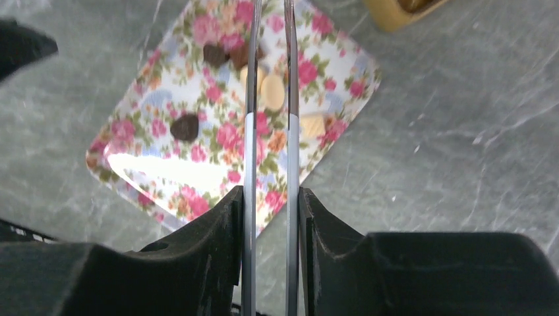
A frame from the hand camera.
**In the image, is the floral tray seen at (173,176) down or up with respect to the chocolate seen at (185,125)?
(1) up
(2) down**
2

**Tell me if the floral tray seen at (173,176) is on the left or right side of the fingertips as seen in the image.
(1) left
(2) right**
1

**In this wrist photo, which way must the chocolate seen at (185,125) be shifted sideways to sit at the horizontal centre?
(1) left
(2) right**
2

